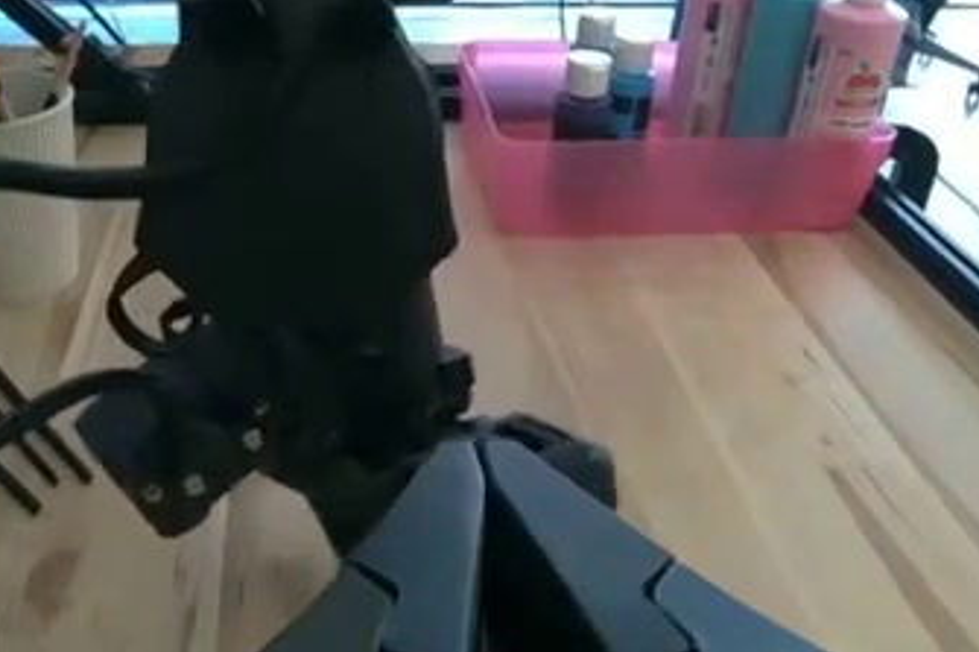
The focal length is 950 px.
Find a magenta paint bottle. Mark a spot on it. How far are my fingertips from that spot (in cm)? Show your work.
Where the fingertips would meet: pixel (493, 475), depth ≈ 10.9 cm
Magenta paint bottle: pixel (860, 24), depth ≈ 53.9 cm
Ahead = object depth - fingertip depth = 53.9 - 10.9 = 43.0 cm
Right of the fingertips ≈ 25.1 cm
Down from the fingertips ≈ -18.3 cm
Total distance = √(ahead² + right² + down²) = √(43.0² + 25.1² + (-18.3)²) = 53.0 cm
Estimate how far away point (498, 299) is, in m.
0.54
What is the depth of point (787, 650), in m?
0.06
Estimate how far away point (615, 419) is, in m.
0.45
